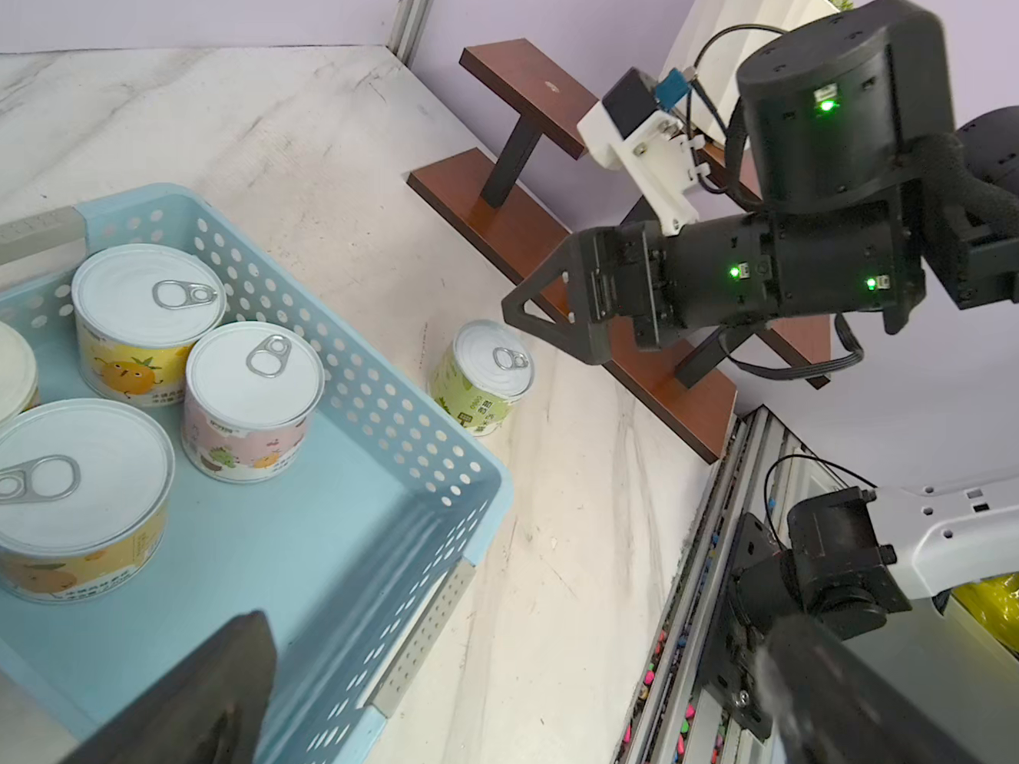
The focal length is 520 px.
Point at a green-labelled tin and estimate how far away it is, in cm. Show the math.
Pixel: (486, 370)
Opposite edges: (449, 348), (516, 402)
Apparent size = √((516 − 449)² + (402 − 348)²) = 86 px
True size ≈ 6.7 cm
Depth = focal length × true size ÷ apparent size = 520 × 6.7 ÷ 86 = 40.5 cm
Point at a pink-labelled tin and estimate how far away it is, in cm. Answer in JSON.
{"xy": [256, 373], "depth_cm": 31.6}
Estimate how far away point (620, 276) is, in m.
0.285
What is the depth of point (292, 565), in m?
0.322
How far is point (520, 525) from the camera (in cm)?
42.3
